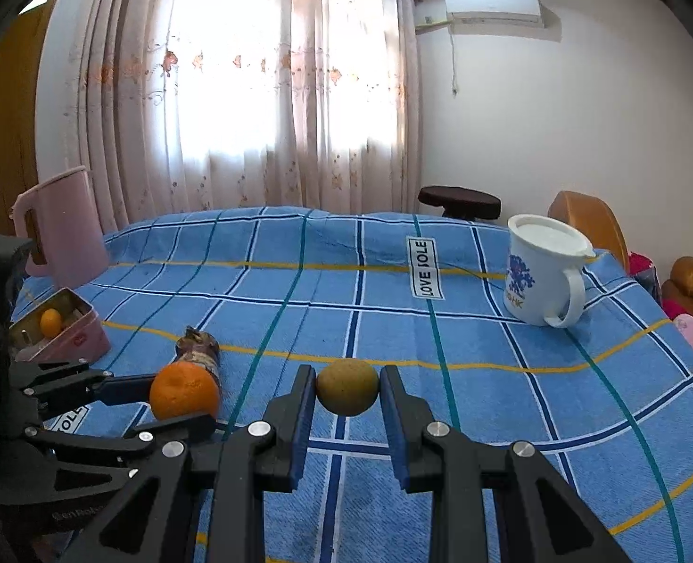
the round yellow-green fruit at <348, 387> depth value: 10.9 cm
the spot at <114, 213> z-depth: 81.0 cm
the spot at <324, 71> z distance from camera: 130.7 cm
distance camera to the spot at <568, 206>: 95.2 cm
more remote of the spot at <194, 402> and the spot at <226, 201>: the spot at <226, 201>
shallower of the spot at <101, 319> and the spot at <139, 416>: the spot at <139, 416>
